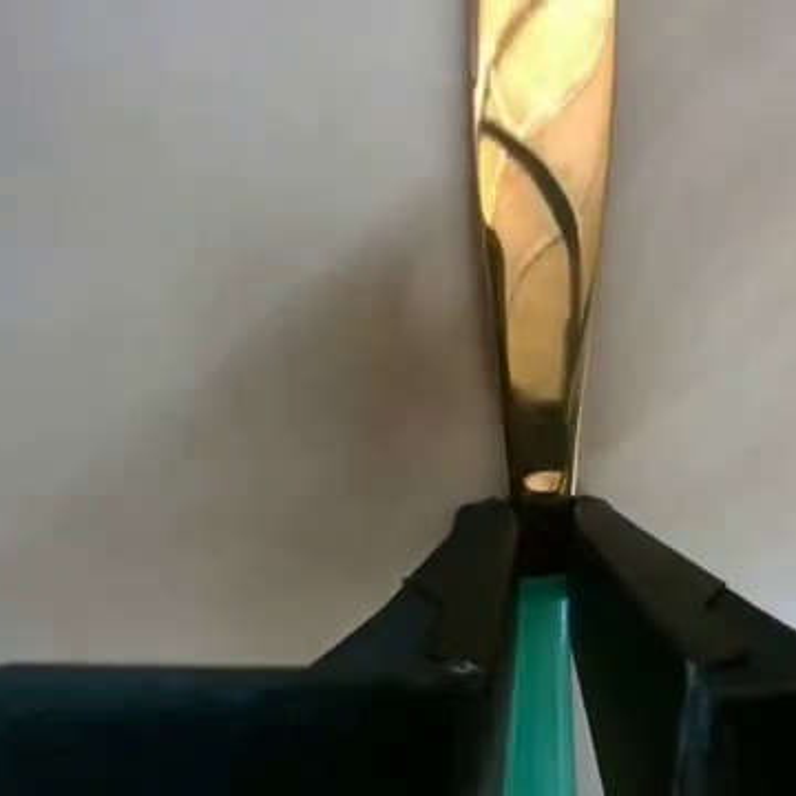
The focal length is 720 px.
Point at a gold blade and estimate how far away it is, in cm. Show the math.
Position in the image: (542, 266)
Edge pixels: (485, 244), (599, 247)
Span in the image = √((599 − 485)² + (247 − 244)²) = 114 px
Real span ≈ 1.8 cm
Depth = focal length × real span / span in the image = 720 × 1.8 / 114 = 11.4 cm
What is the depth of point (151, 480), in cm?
10.6
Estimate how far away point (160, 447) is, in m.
0.106
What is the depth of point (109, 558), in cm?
10.6
